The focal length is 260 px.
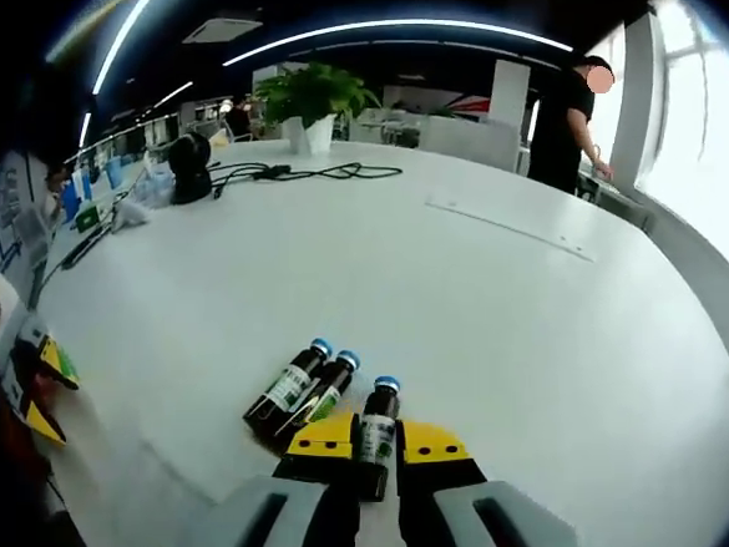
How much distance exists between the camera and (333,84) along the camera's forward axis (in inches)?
23.45

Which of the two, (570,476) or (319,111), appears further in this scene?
(319,111)

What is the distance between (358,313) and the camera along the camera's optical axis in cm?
19.9

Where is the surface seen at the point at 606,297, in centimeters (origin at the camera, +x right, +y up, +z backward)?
(29.9, -2.4, -22.2)

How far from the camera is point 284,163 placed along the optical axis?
2.124ft

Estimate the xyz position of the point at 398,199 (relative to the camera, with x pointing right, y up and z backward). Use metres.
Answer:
(0.053, 0.119, -0.411)

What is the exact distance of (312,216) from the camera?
13.68 inches

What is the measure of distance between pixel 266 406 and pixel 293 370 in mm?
27

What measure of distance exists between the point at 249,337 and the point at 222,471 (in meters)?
0.099

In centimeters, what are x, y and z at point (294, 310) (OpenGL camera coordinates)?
(-5.5, -2.9, -19.9)

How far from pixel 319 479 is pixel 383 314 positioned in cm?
14.5

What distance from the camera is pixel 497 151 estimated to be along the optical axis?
1.026m

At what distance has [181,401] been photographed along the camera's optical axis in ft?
0.407

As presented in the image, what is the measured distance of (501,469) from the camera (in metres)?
0.097

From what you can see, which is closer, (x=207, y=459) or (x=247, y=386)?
(x=207, y=459)

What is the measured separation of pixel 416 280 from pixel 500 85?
5.724 metres

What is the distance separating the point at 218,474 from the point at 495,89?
5894 millimetres

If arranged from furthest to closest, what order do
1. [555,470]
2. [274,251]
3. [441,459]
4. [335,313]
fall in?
[274,251] > [335,313] > [555,470] > [441,459]

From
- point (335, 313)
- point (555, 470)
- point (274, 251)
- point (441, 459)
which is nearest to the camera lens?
point (441, 459)

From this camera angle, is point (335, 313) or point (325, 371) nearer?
point (325, 371)

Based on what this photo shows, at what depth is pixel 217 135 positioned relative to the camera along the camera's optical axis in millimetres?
1167

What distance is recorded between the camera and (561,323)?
189 millimetres

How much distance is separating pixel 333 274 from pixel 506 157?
1.172 meters
